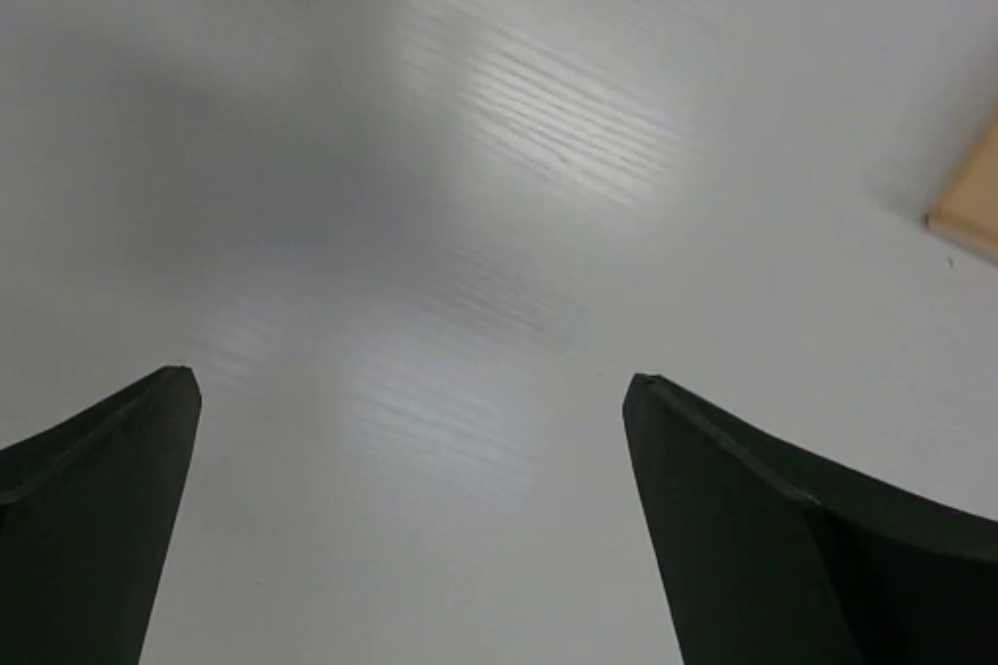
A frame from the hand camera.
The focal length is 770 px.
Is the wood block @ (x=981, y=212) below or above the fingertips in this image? above
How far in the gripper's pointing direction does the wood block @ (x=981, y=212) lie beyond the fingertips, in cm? 11.7
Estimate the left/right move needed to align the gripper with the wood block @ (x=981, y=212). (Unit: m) right 0.209
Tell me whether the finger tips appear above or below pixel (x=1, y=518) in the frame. above
